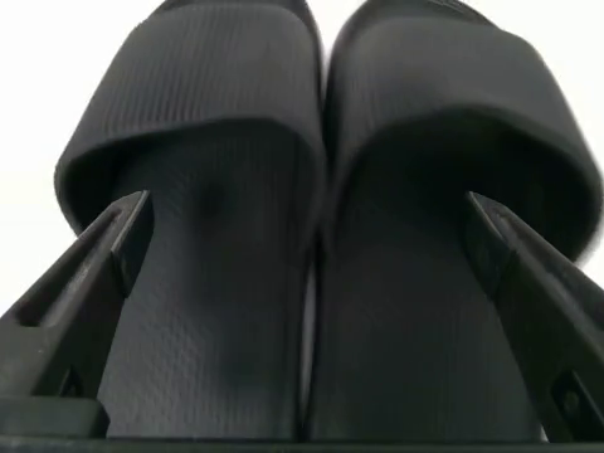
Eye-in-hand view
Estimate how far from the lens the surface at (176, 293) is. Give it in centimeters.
14.4 centimeters

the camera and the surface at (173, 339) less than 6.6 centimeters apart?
nope

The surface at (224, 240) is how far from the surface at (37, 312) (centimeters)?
7.6 centimeters

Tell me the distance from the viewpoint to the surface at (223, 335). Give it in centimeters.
14.1 centimeters

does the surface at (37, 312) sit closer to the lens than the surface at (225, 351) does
yep

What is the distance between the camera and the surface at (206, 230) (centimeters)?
15.0 centimeters

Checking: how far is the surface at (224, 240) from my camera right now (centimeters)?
15.1 centimeters

